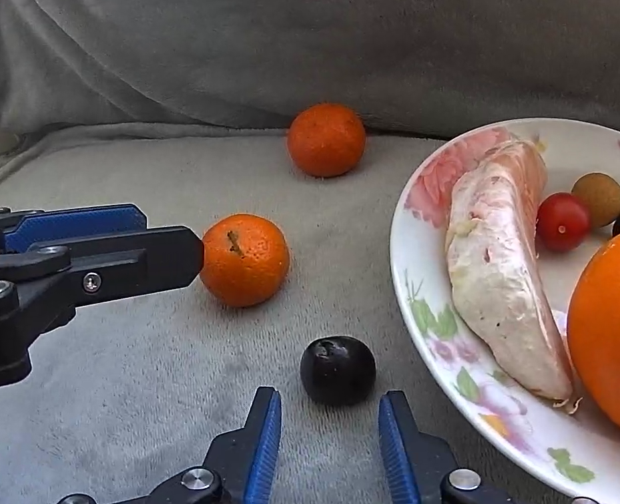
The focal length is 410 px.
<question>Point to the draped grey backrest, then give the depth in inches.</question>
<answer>(423, 10), 6.7 inches</answer>
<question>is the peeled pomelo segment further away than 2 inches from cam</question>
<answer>yes</answer>
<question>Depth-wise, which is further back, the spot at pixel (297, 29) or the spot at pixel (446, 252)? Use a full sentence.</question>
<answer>In this photo, of the spot at pixel (297, 29) and the spot at pixel (446, 252), the more distant one is the spot at pixel (297, 29).</answer>
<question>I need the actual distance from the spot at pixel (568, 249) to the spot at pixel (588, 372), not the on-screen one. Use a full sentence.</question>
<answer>The straight-line distance between the spot at pixel (568, 249) and the spot at pixel (588, 372) is 2.6 inches.</answer>
